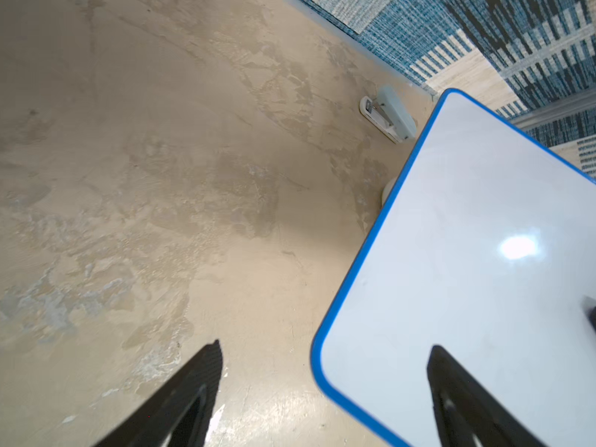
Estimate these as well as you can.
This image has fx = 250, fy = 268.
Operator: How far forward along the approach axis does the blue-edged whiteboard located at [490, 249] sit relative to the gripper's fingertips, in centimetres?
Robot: Still 9.1 centimetres.
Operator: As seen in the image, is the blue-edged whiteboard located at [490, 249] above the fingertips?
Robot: Yes.
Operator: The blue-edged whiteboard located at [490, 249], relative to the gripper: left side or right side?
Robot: I'm going with right.
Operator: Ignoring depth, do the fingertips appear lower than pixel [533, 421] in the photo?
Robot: No.
